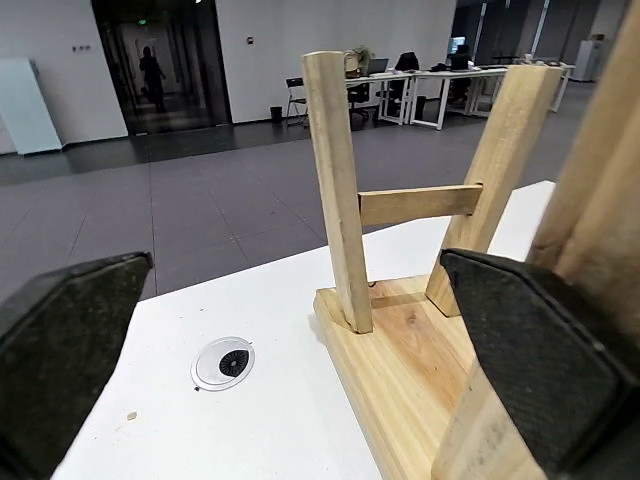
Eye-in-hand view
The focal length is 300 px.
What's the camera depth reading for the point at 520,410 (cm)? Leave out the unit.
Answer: 6.5
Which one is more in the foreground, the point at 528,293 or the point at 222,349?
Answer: point at 528,293
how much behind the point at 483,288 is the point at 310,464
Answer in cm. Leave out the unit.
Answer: 14.4
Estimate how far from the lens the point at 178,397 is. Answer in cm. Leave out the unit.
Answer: 27.0
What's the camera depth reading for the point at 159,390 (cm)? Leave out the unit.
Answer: 27.6
